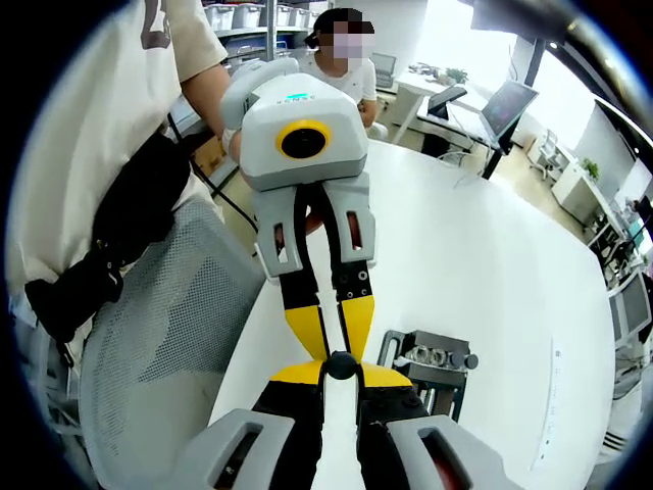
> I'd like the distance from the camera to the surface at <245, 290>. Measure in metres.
0.300
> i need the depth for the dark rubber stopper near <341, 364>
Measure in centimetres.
11.1
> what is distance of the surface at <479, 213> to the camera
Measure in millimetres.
412
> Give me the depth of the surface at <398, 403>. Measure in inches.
2.6
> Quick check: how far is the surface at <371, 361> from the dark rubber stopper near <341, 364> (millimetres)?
159
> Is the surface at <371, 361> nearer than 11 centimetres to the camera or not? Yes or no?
No.
